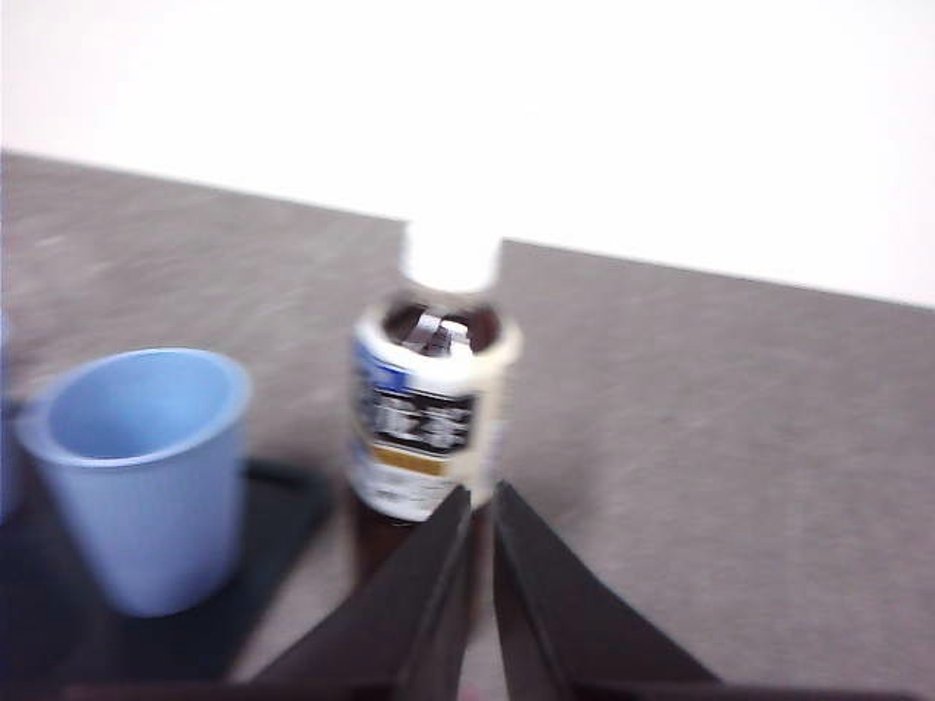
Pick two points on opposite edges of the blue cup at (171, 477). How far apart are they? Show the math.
True span ≈ 12.1 cm
Opposite edges: (106, 357), (226, 578)
Apparent span = √((226 - 106)² + (578 - 357)²) = 251 px
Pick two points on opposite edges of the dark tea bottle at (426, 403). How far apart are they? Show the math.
True span ≈ 5.5 cm
Opposite edges: (354, 400), (501, 407)
Apparent span = √((501 - 354)² + (407 - 400)²) = 147 px
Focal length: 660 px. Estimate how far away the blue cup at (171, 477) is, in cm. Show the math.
Distance = focal length × true span / apparent span = 660 × 12.1 / 251 = 31.8 cm
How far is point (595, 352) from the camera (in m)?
0.558
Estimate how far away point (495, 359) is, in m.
0.228
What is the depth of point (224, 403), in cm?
31.7
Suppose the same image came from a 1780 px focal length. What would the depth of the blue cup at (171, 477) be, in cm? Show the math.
Distance = focal length × true span / apparent span = 1780 × 12.1 / 251 = 85.8 cm
